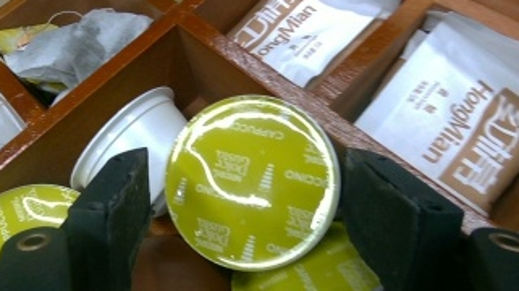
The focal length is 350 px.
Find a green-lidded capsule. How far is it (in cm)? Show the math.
Location: (253, 181)
Edge pixels: (165, 183), (340, 183)
Size in the image = 340 − 165 = 175 px
Real size ≈ 5.3 cm
Distance from the camera = focal length × real size ÷ size in the image = 350 × 5.3 ÷ 175 = 10.6 cm
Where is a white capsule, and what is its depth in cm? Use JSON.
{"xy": [133, 136], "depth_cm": 11.6}
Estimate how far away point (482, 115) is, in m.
0.112
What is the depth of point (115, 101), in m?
0.132
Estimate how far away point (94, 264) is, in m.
0.069
